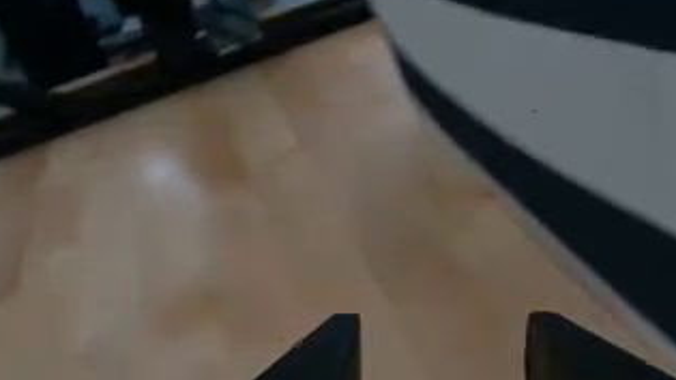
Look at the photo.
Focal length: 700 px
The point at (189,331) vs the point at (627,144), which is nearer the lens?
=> The point at (627,144).
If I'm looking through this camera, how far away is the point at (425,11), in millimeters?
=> 302mm.
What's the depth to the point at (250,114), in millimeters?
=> 631mm.
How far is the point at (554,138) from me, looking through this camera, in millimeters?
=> 247mm.
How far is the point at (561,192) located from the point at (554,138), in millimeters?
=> 44mm.
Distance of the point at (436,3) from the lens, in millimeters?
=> 280mm.
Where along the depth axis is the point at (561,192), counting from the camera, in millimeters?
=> 284mm.
